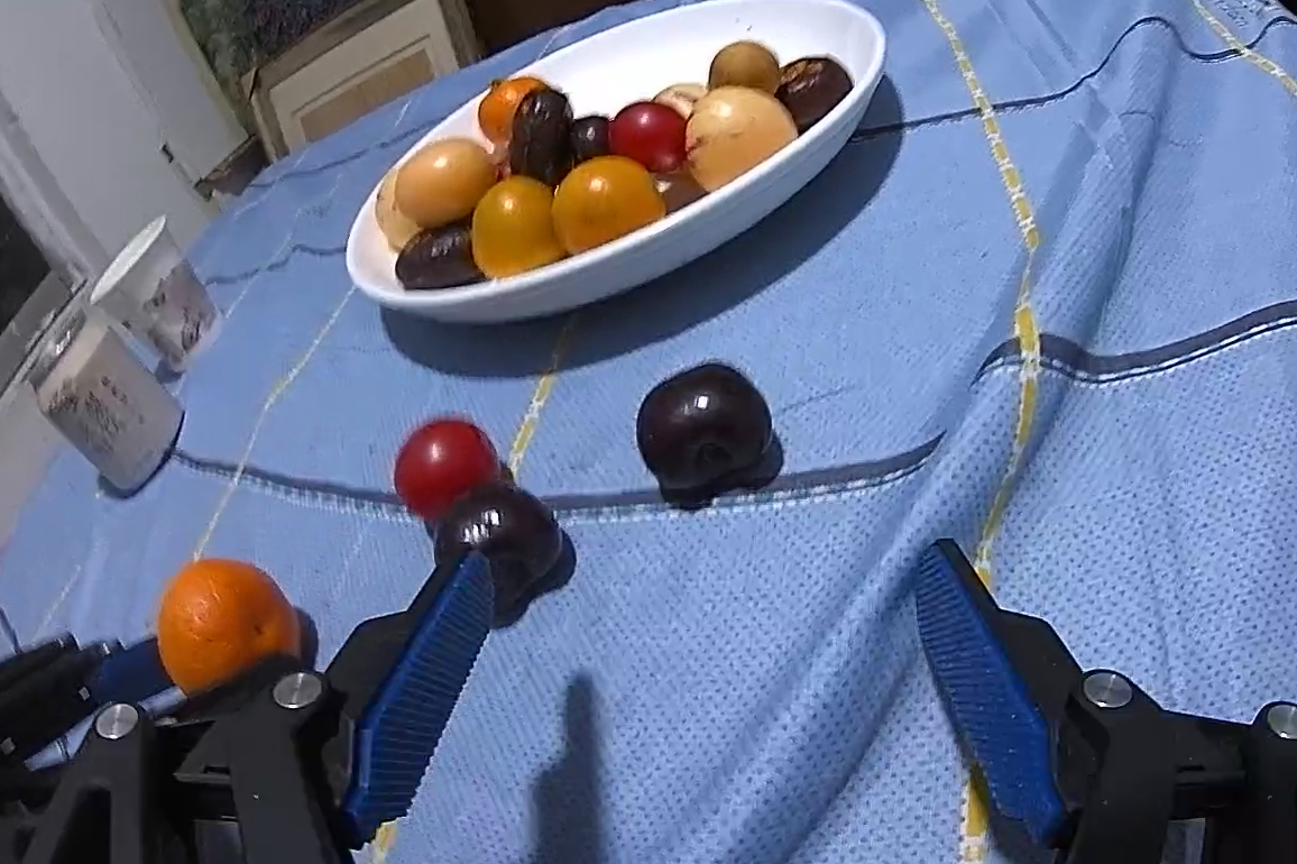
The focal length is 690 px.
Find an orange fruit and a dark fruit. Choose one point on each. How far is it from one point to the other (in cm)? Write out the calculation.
Orange fruit: pixel (226, 616), depth ≈ 14.6 cm
Dark fruit: pixel (705, 419), depth ≈ 15.9 cm
Offset in the image plane ≈ 14.2 cm
Depth offset = 15.9 - 14.6 = 1.3 cm
Distance = √(offset in the image plane² + depth offset²) = √(14.2² + 1.3²) = 14.3 cm
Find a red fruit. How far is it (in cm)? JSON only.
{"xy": [443, 459], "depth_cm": 17.7}
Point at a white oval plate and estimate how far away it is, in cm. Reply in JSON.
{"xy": [612, 70], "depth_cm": 37.1}
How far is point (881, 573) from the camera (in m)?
0.12
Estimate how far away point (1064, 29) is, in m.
0.28
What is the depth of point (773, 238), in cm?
23.6
